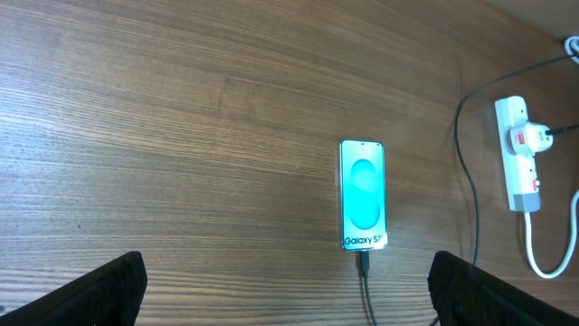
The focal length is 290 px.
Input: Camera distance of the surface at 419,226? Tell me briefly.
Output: 0.434 metres from the camera.
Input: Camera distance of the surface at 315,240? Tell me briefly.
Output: 0.367 metres from the camera.
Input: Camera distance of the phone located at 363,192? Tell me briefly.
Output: 0.395 metres from the camera.
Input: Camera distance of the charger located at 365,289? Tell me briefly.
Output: 0.382 metres from the camera.
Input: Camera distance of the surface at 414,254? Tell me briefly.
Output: 0.424 metres from the camera.
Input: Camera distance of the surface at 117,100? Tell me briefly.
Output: 0.302 metres from the camera.
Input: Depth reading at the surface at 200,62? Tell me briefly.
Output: That's 0.340 metres.
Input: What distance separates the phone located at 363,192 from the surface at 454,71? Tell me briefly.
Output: ~0.296 metres
